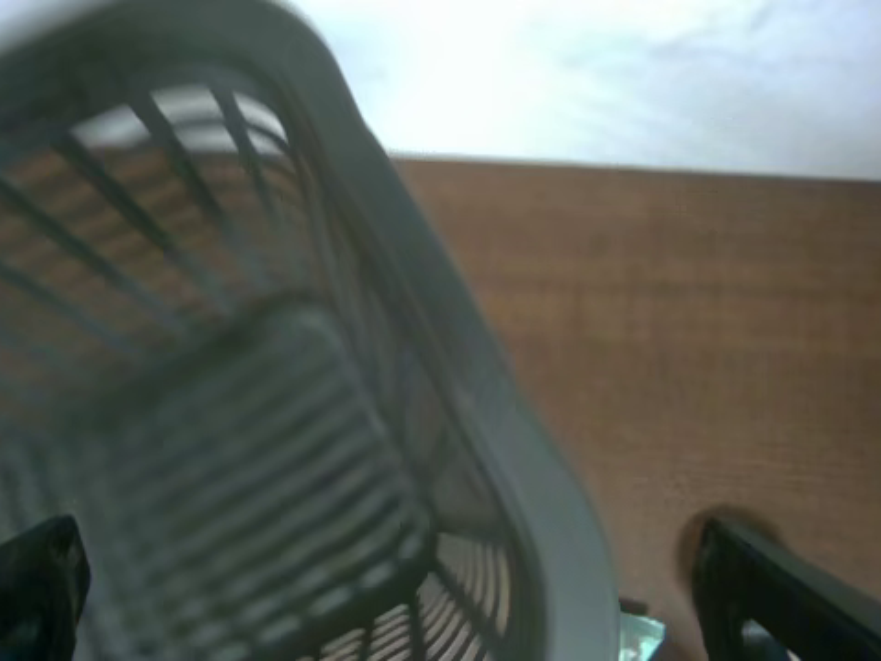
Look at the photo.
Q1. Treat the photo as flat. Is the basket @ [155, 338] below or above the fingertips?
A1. above

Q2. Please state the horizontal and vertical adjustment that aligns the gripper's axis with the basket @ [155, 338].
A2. 184 millimetres to the left; 124 millimetres down

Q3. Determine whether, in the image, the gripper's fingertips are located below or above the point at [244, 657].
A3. above

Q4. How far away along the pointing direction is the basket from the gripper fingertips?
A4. around 337 millimetres

